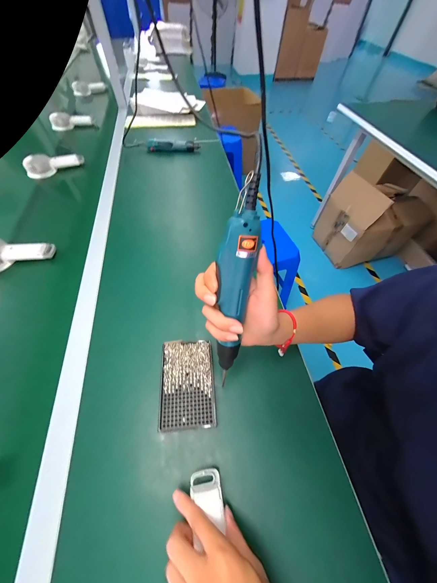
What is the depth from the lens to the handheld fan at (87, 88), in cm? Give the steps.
Edges: (71, 87), (107, 89)
True size parallel to the image plane ≈ 21.9 cm
Size in pixels = √((107 - 71)² + (89 - 87)²) = 36 px
Focal length ≈ 210 px
Depth = focal length · true size / size in pixels = 210 · 21.9 / 36 = 127.8 cm
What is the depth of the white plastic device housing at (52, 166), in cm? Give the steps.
Edges: (22, 163), (83, 163)
True size parallel to the image plane ≈ 22.3 cm
Size in pixels = 83 - 22 = 61 px
Depth = focal length · true size / size in pixels = 210 · 22.3 / 61 = 76.8 cm
